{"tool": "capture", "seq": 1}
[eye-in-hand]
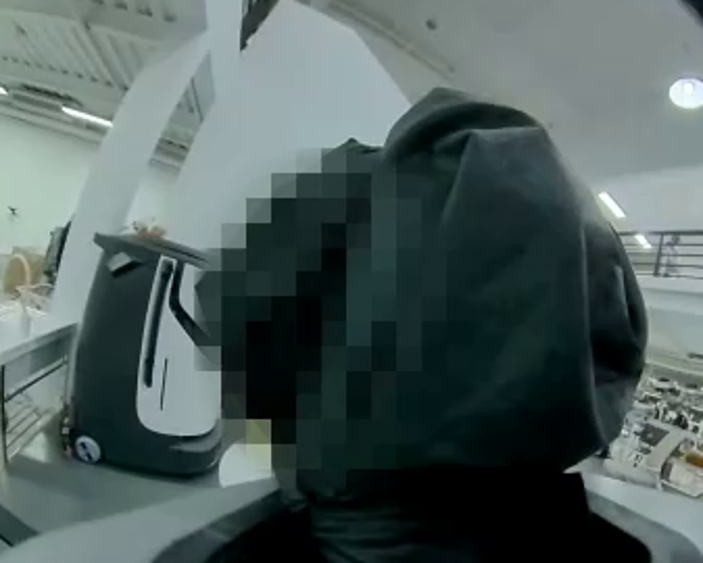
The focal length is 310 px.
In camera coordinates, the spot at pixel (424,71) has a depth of five hundred seventy-eight centimetres.
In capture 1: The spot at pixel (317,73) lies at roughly two hundred eighty-two centimetres from the camera.
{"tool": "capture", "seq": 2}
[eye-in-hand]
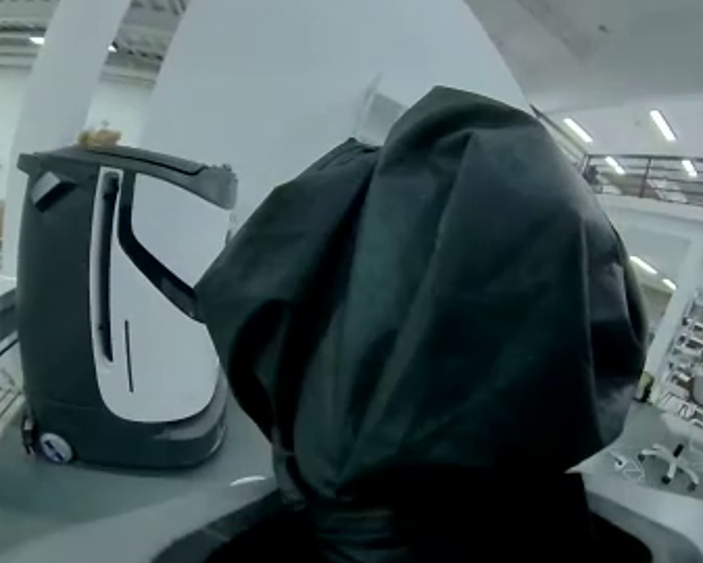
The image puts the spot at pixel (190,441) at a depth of one hundred two centimetres.
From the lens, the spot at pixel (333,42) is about two hundred two centimetres away.
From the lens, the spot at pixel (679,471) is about one hundred forty centimetres away.
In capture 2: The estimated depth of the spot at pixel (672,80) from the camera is three hundred thirty centimetres.
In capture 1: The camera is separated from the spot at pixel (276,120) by two hundred seventy-five centimetres.
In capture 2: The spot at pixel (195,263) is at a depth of ninety-eight centimetres.
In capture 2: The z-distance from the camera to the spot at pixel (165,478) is ninety-nine centimetres.
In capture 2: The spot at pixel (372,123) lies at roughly two hundred eight centimetres from the camera.
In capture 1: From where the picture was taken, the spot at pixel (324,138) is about two hundred eighty-seven centimetres away.
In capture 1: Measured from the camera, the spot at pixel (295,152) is two hundred eighty-one centimetres away.
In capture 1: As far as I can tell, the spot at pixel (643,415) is three hundred thirteen centimetres from the camera.
